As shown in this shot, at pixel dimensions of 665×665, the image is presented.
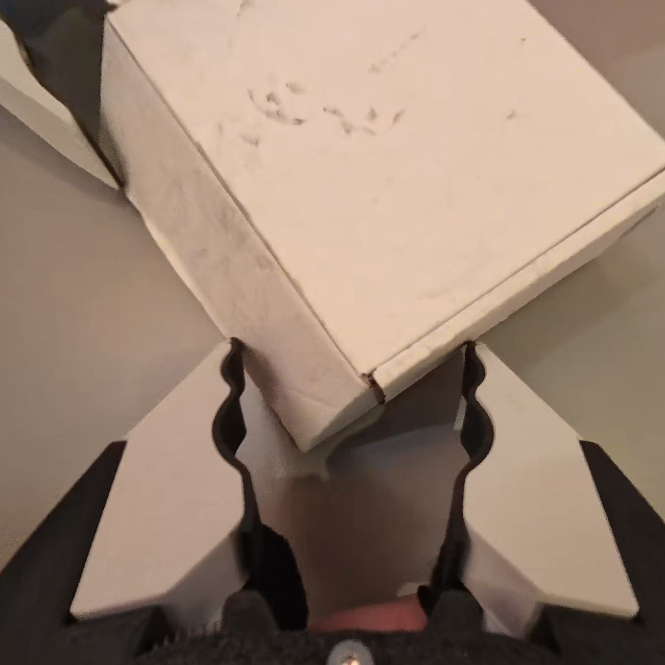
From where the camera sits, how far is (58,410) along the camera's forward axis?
0.172 meters

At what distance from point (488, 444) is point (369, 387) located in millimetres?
36

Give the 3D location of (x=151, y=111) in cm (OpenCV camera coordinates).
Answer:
(-5.7, -6.9, 14.8)

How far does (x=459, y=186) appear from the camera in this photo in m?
0.120

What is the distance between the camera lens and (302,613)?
13.8 centimetres

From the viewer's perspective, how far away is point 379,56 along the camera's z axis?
0.441ft

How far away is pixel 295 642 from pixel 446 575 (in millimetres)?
106

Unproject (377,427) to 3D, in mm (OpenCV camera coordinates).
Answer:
(18, 38, 154)

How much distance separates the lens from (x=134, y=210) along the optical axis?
195 mm

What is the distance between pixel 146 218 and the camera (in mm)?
186

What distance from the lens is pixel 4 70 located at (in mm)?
153

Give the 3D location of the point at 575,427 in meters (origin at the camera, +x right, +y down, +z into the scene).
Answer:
(0.091, 0.037, 0.145)

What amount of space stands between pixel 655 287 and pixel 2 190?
28.2 centimetres

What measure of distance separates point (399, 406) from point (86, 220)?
15.9 centimetres

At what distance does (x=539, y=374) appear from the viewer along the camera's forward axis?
15.2cm

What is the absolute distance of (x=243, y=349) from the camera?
15.5 centimetres

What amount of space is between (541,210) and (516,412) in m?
0.058

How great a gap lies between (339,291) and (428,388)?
0.205 feet
